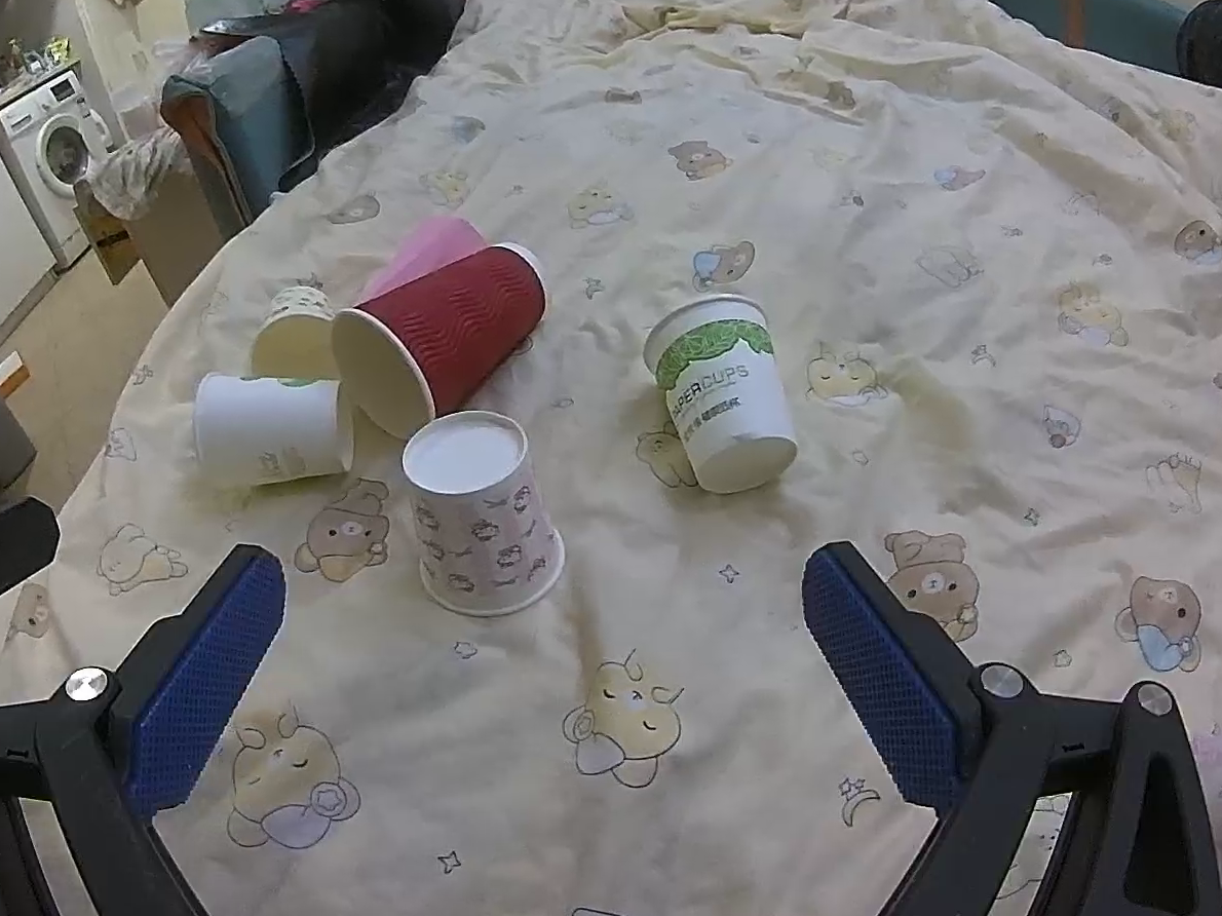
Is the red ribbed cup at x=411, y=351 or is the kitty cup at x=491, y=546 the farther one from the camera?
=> The red ribbed cup
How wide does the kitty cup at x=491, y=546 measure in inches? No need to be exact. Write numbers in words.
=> Two inches
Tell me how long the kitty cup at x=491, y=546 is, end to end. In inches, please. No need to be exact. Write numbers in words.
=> Four inches
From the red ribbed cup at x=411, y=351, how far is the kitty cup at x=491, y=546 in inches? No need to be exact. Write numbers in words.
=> Five inches
